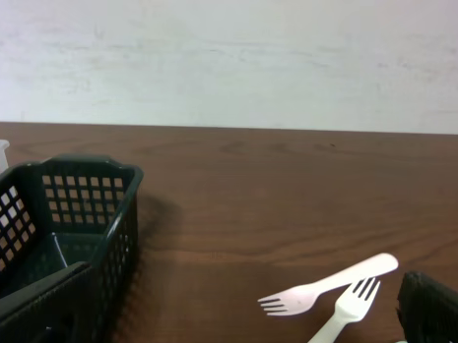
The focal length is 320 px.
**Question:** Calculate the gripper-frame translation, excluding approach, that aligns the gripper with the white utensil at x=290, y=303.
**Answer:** 3.9 cm to the right and 15.4 cm down

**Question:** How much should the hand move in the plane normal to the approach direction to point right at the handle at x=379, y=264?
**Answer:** 13.8 cm to the right and 15.2 cm down

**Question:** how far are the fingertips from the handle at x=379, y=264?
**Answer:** 28.1 cm

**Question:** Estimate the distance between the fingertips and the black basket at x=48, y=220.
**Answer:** 31.8 cm

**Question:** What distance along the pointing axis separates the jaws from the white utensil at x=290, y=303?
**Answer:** 14.3 cm

